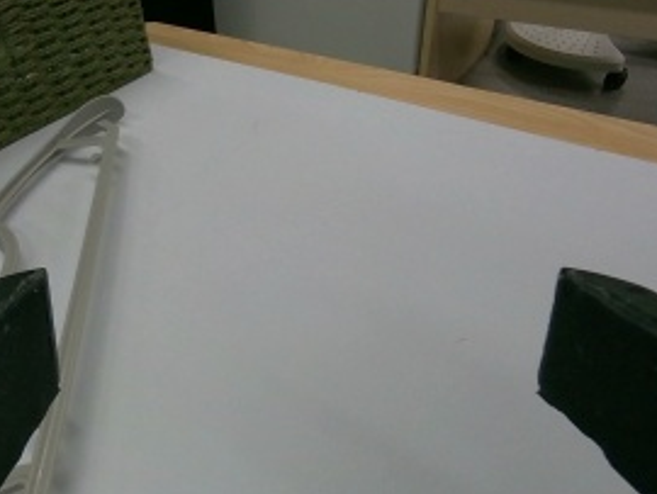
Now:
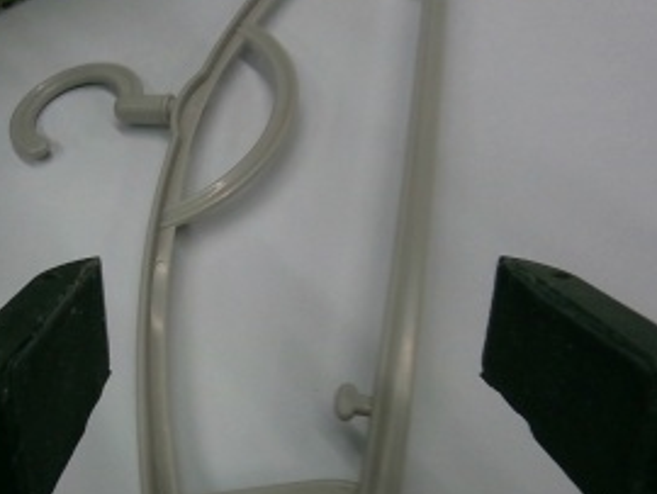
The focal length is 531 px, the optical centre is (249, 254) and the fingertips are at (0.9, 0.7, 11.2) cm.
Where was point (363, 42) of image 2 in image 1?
[68, 222]
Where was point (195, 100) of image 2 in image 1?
out of view
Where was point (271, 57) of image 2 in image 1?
[5, 241]
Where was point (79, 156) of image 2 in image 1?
out of view
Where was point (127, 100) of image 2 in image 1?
out of view
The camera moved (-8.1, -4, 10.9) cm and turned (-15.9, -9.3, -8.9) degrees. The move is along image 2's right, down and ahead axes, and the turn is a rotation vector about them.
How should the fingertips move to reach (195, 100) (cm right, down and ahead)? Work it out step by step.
Match in image 1: out of view, so can't triangulate
Estimated depth: about 24.2 cm
Right of the camera = (x - centre x) * depth / focal length = (195 - 249) * 24.2 / 531 = -2.5 cm
Down from the camera = (y - centre y) * depth / focal length = (100 - 254) * 24.2 / 531 = -7.0 cm
From the fingertips = (right, down, depth) - fingertips = (-2.5, -7.0, 24.2) - (0.9, 0.7, 11.2) = (-3.4, -7.7, 13.0) cm
Between the fingers? no
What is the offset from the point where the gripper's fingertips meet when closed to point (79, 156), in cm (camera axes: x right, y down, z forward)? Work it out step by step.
Match in image 1: out of view, so can't triangulate
Estimated depth: about 23.1 cm
Right of the camera = (x - centre x) * depth / focal length = (79 - 249) * 23.1 / 531 = -7.4 cm
Down from the camera = (y - centre y) * depth / focal length = (156 - 254) * 23.1 / 531 = -4.3 cm
From the fingertips = (right, down, depth) - fingertips = (-7.4, -4.3, 23.1) - (0.9, 0.7, 11.2) = (-8.3, -5.0, 11.9) cm
Between the fingers? no
